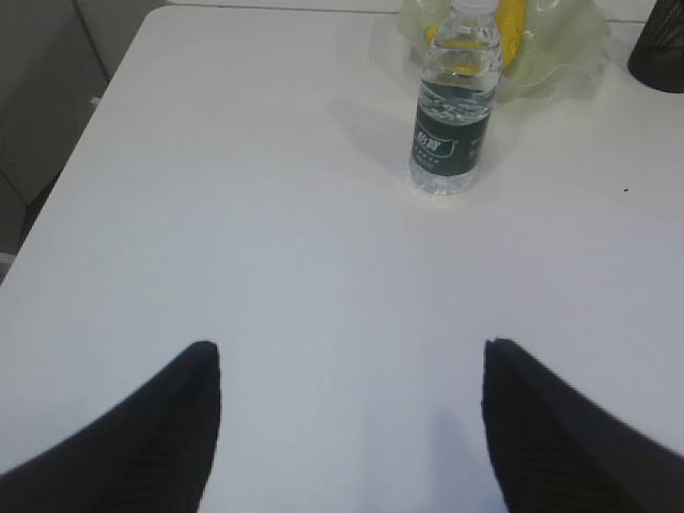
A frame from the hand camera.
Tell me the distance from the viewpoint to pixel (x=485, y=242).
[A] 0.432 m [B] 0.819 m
A

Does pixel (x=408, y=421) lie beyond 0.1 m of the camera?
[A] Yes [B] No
A

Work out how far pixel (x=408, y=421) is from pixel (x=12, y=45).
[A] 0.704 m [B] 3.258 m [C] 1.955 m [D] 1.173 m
D

